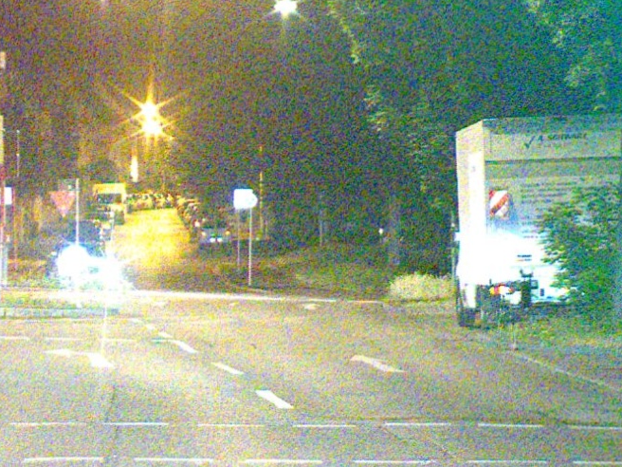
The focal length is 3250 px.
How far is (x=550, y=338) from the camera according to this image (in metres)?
40.9

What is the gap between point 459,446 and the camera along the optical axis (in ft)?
74.8

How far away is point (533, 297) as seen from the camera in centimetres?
4620

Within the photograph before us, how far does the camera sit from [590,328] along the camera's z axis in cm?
4208

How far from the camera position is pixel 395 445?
22.9m

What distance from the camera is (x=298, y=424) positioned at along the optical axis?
988 inches

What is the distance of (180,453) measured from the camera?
71.1ft

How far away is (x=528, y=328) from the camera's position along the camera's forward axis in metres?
43.8
